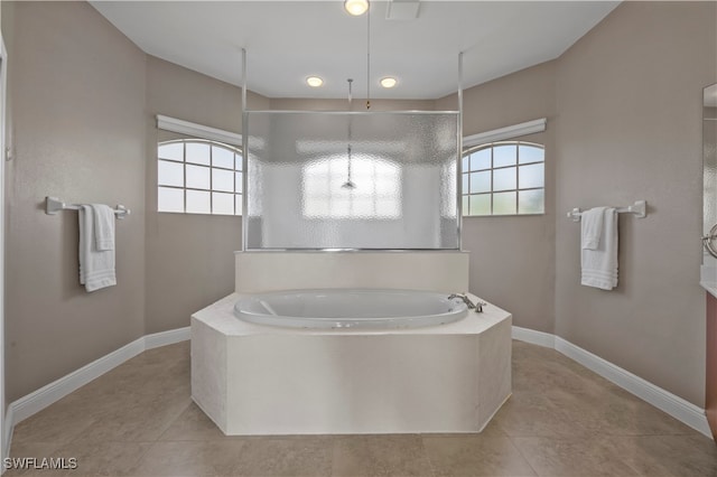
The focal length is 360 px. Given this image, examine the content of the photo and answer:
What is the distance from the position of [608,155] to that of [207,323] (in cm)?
271

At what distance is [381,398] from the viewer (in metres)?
1.68

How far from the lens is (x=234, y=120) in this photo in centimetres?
341

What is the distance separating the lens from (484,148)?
3471 millimetres

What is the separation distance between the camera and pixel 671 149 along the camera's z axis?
1938 millimetres

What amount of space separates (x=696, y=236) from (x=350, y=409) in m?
1.95

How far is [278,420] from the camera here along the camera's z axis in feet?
5.51

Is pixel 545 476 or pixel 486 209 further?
pixel 486 209

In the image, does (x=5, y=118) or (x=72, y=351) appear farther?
(x=72, y=351)

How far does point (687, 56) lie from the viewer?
1852 mm

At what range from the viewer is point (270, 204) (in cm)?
269

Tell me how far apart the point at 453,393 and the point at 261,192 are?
74.2 inches

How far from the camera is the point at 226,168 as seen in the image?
3.45 m

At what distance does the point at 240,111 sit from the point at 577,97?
2.91 m

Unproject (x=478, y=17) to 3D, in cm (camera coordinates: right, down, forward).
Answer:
(80, -146, 236)

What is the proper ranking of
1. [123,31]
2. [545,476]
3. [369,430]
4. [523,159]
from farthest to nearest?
[523,159], [123,31], [369,430], [545,476]

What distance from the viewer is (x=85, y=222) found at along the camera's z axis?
2148mm

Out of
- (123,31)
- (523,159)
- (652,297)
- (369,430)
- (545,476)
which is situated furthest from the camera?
(523,159)

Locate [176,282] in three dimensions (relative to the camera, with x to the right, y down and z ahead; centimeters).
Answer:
(-155, 38, 305)

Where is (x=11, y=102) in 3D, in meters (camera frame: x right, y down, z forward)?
(-1.73, -0.68, 1.78)

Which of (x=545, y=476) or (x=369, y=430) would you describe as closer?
(x=545, y=476)

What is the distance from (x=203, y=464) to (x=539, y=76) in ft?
11.6

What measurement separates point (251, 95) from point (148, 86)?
96 centimetres
